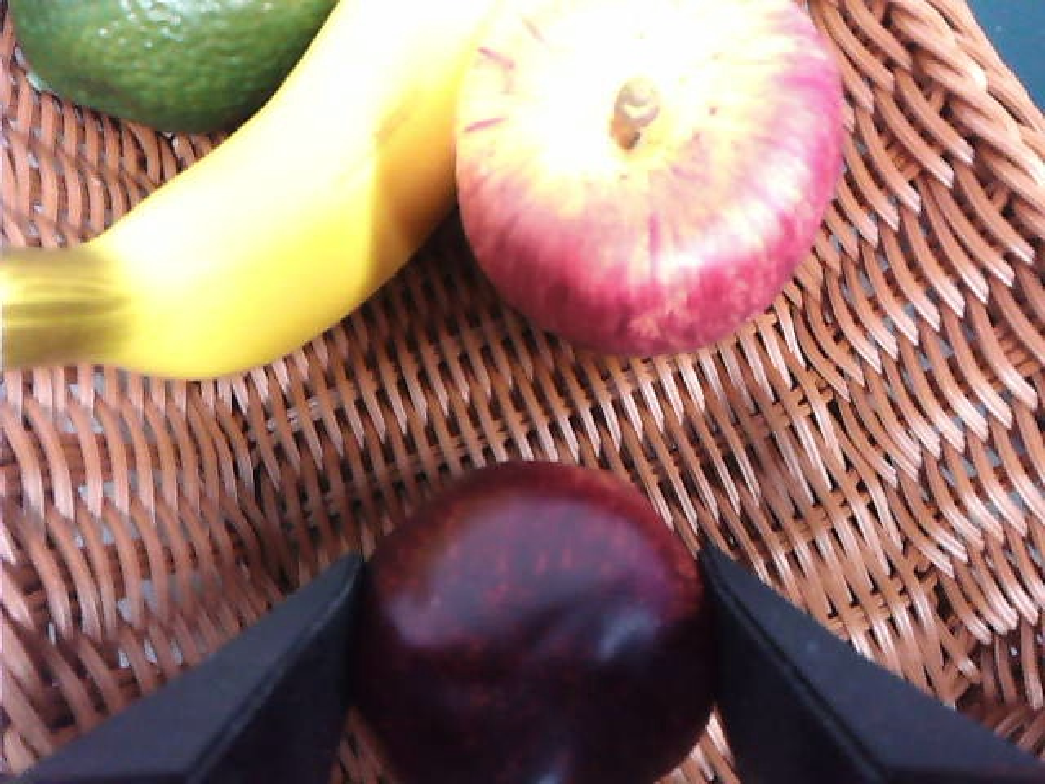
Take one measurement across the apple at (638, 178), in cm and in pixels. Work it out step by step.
Real size ≈ 6.4 cm
Opposite edges: (456, 178), (840, 178)
Size in pixels = 840 - 456 = 384 px
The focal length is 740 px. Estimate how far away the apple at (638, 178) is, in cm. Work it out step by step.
Depth = focal length × real size / size in pixels = 740 × 6.4 / 384 = 12.3 cm
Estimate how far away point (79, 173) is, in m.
0.170
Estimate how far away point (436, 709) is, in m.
0.097
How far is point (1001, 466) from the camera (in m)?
0.140
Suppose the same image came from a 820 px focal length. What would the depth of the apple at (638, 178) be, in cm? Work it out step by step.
Depth = focal length × real size / size in pixels = 820 × 6.4 / 384 = 13.7 cm
